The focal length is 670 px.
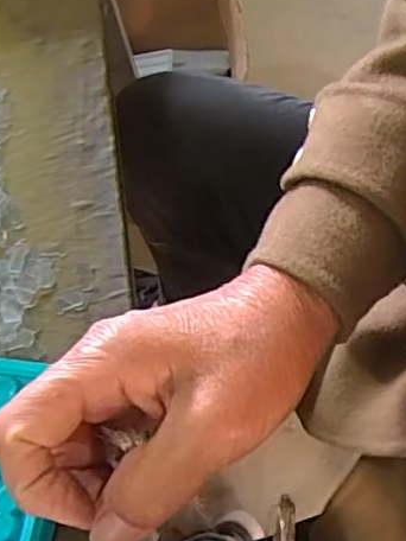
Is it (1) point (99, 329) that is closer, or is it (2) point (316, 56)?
(1) point (99, 329)

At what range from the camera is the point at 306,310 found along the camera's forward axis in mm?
250

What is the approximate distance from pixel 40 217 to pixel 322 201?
0.188 meters

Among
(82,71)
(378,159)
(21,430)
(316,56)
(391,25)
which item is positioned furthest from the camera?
(316,56)

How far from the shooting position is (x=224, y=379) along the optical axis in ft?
0.749

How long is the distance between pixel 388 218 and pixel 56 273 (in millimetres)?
195

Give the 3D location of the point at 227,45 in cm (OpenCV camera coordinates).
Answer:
(4.3, -39.8, 114.8)

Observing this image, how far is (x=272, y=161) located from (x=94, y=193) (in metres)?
0.150

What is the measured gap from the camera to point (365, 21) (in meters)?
1.278

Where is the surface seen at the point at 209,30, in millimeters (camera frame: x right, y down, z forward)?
(11, -416, 1121)

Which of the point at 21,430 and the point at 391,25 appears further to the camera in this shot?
the point at 391,25

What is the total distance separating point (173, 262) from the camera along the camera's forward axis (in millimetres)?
556

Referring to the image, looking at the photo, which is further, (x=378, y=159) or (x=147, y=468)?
(x=378, y=159)

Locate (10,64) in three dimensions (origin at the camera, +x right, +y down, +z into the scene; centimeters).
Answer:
(-12.6, -13.5, 43.1)

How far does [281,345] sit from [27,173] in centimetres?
22.6

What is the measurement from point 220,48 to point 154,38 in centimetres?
11.7

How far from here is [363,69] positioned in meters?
0.307

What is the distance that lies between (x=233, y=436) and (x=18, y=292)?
0.190m

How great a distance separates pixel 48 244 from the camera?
0.384 meters

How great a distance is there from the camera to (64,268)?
1.242 feet

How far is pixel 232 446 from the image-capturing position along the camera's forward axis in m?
0.225

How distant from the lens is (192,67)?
1142 mm

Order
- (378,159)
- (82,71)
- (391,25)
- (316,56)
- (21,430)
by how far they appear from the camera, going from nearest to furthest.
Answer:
(21,430), (378,159), (391,25), (82,71), (316,56)
